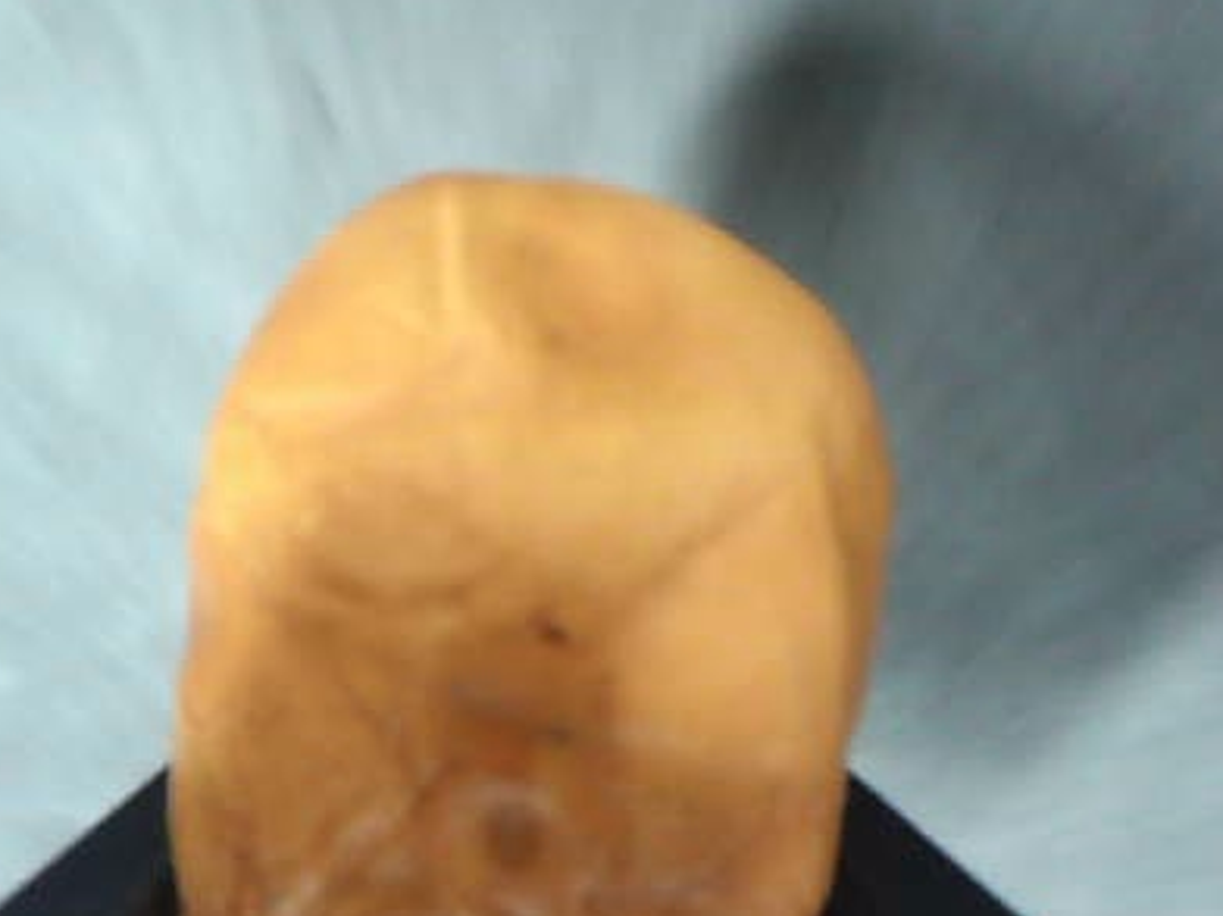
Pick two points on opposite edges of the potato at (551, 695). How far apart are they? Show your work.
Actual size ≈ 4.2 cm
Opposite edges: (183, 666), (853, 719)
Size in pixels = √((853 - 183)² + (719 - 666)²) = 672 px
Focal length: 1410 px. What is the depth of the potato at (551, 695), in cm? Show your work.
Depth = focal length · actual size / size in pixels = 1410 · 4.2 / 672 = 8.8 cm
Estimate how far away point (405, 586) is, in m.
0.081
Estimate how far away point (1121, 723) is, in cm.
16.1
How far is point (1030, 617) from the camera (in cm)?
16.1
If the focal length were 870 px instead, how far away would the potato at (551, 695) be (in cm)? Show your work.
Depth = focal length · actual size / size in pixels = 870 · 4.2 / 672 = 5.4 cm
